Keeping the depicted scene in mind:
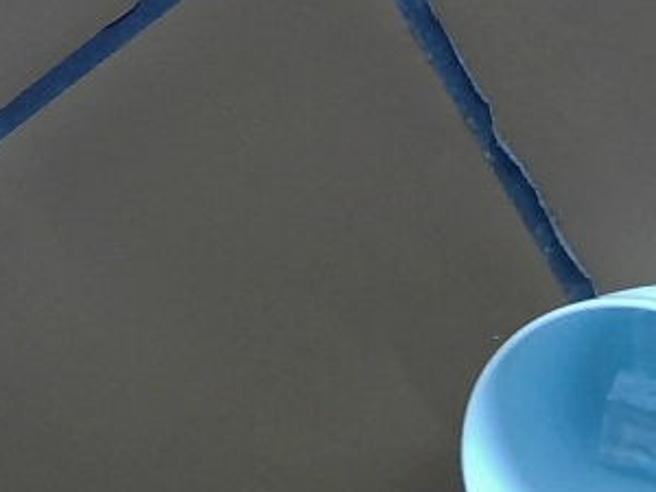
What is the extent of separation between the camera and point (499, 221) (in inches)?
12.40

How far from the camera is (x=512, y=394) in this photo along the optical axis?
24.9 centimetres

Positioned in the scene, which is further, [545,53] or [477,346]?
[477,346]

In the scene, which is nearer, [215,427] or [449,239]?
[449,239]

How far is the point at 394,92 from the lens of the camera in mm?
324

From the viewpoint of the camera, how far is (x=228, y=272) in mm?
359

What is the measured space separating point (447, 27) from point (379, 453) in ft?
0.47

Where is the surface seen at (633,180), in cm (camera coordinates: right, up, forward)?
(9.1, 1.9, 29.6)

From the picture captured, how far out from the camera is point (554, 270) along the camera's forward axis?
310 mm

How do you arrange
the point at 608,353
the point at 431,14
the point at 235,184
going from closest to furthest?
the point at 608,353 < the point at 431,14 < the point at 235,184

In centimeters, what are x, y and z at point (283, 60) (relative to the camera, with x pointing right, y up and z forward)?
(-1.5, 6.3, 34.0)

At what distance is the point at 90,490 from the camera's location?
0.40 m

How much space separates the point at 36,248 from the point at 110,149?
0.05m

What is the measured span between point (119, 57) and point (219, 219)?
71mm

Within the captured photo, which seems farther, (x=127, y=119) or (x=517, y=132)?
(x=127, y=119)

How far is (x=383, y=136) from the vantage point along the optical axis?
328 millimetres

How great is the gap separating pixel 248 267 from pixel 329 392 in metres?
0.05

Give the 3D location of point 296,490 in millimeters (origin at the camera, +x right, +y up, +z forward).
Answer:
(-11, -84, 358)

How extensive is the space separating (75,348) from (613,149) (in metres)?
0.21

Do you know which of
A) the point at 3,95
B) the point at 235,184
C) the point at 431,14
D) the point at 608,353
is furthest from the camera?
the point at 3,95

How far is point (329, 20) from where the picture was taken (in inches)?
13.01

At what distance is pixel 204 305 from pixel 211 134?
0.06 metres

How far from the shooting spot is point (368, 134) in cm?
33.0
